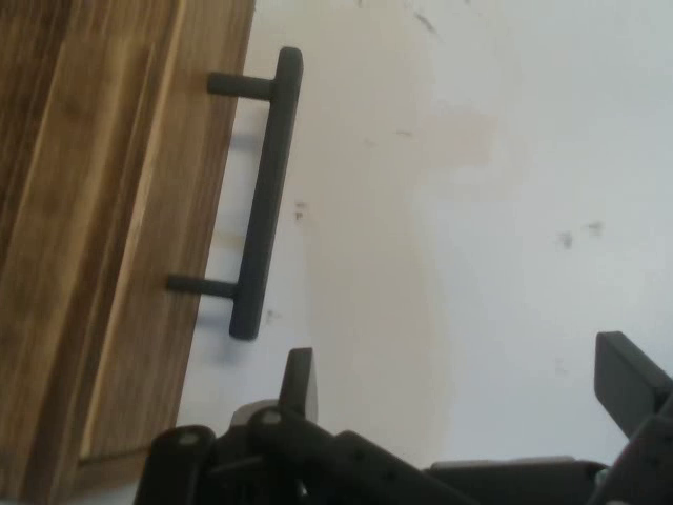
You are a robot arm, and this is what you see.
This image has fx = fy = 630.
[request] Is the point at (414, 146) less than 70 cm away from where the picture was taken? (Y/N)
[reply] Y
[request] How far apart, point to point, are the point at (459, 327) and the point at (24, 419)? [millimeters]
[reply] 252
